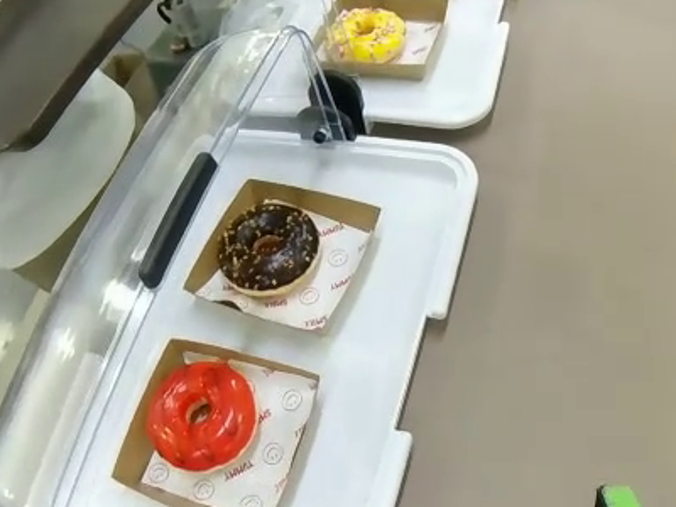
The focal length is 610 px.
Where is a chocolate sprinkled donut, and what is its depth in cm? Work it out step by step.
Position in the image: (269, 244)
Edge pixels: (232, 284), (304, 213)
Size in pixels = √((304 − 232)² + (284 − 213)²) = 101 px
Actual size ≈ 9.1 cm
Depth = focal length × actual size ÷ size in pixels = 610 × 9.1 ÷ 101 = 55.0 cm
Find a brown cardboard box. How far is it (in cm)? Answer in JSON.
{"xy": [134, 455], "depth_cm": 47.5}
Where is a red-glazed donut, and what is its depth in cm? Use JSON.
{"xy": [201, 411], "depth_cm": 47.4}
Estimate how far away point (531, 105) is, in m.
0.603
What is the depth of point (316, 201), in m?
0.553
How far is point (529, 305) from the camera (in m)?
0.504
